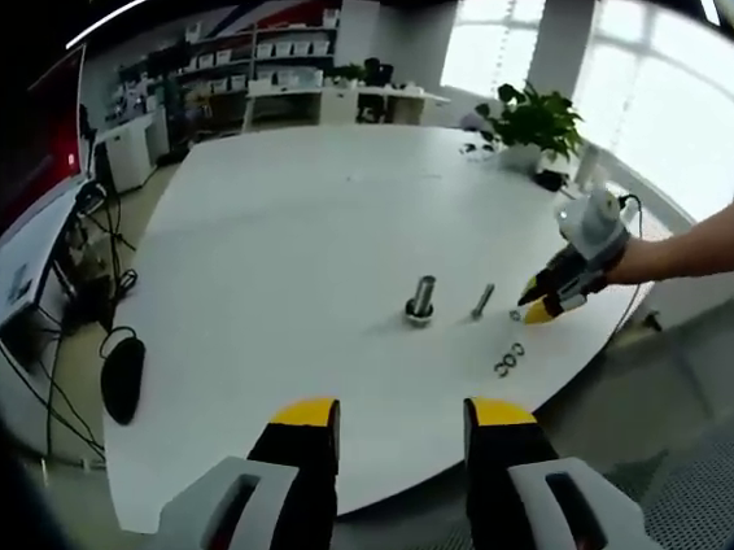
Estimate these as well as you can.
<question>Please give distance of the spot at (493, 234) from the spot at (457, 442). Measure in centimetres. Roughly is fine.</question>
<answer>41 centimetres.</answer>
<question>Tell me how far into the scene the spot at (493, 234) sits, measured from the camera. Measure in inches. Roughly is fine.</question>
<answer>20 inches.</answer>
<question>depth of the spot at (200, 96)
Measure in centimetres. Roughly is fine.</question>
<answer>333 centimetres.</answer>
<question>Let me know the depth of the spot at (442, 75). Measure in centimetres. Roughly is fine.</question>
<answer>339 centimetres.</answer>
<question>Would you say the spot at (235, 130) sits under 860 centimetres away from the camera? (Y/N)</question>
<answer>Y.</answer>
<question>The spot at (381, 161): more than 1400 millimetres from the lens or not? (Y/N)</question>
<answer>N.</answer>
